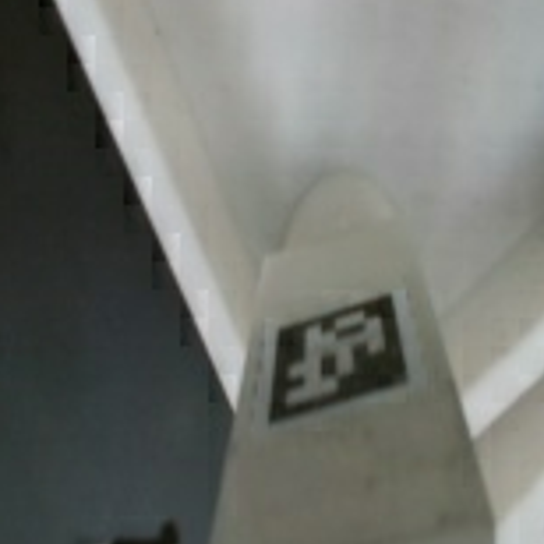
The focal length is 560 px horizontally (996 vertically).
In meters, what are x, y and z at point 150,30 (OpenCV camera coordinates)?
(-0.028, -0.031, 0.133)

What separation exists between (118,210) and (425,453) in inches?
4.10

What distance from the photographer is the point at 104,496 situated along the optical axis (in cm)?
16.5

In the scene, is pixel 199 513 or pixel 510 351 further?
pixel 199 513

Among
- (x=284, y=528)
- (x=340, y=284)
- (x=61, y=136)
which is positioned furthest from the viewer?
(x=61, y=136)

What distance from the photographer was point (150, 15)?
0.136 metres

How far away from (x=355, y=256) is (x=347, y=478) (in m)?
0.045

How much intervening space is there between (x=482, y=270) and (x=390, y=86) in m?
0.036

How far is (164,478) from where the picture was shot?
0.162 meters

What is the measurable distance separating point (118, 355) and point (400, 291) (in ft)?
0.296

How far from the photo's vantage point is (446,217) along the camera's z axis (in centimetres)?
13.9

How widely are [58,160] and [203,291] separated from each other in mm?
52

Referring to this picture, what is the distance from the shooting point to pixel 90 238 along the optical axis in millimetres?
151

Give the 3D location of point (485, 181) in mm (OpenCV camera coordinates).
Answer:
(54, -13, 136)

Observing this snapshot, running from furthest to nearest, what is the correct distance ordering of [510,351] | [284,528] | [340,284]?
[510,351]
[340,284]
[284,528]

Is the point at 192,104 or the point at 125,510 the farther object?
the point at 125,510

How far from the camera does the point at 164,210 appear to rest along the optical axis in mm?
116

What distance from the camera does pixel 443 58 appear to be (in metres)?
0.132

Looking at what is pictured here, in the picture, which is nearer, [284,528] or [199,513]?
[284,528]

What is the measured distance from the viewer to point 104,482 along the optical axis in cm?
16.4

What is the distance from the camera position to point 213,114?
139 mm

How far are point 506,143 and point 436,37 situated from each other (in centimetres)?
2.3

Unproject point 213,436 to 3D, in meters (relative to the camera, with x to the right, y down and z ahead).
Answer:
(-0.016, 0.026, 0.158)
